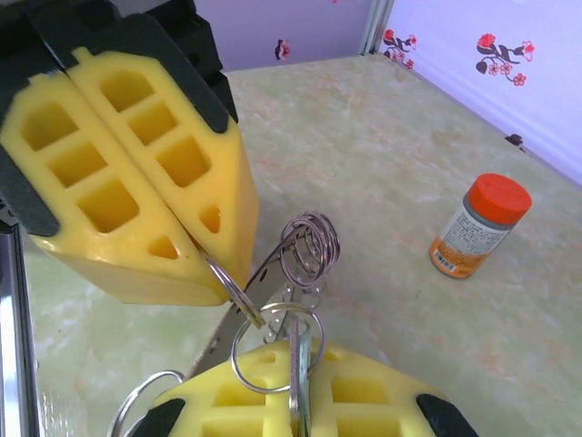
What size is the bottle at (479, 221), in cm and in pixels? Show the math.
True size ≈ 11.5 cm
Endpoints: (439, 270), (513, 181)
Apparent size = √((513 - 439)² + (270 - 181)²) = 116 px
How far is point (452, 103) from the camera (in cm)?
66.8
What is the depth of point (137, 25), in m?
0.09
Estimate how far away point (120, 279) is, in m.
0.08
